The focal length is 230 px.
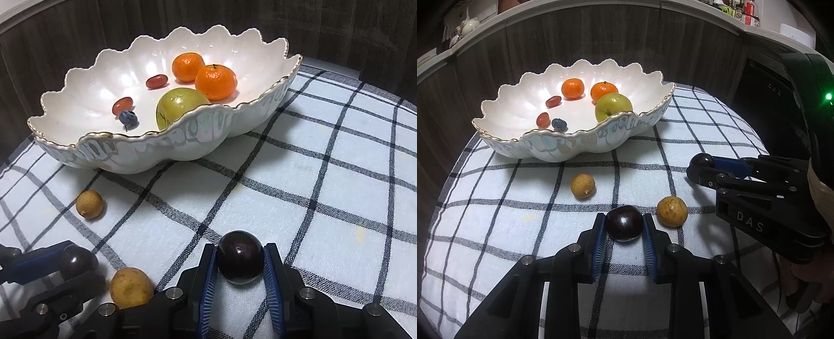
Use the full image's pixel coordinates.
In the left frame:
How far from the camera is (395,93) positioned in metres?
0.399

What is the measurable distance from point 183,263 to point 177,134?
77 millimetres

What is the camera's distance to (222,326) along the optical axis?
0.329ft

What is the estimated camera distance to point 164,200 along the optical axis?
16.9 centimetres

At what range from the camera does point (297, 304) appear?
68mm

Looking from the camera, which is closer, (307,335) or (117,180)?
(307,335)

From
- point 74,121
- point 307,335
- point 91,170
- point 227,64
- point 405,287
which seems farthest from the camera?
point 227,64

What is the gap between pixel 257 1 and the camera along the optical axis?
1.493 feet

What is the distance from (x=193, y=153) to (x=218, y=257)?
7.1 centimetres

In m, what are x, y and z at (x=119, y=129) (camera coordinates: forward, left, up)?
(0.235, 0.099, 0.045)

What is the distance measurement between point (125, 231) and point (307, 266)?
4.94 inches

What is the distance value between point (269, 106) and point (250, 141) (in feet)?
0.186

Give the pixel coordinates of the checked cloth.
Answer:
(365, 193)

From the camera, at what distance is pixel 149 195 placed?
0.174 m

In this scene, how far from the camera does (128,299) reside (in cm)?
10.1

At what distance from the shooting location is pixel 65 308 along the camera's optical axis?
0.281 ft

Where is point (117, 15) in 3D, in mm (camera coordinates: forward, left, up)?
(696, 376, 609)

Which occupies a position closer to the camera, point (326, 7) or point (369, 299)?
point (369, 299)
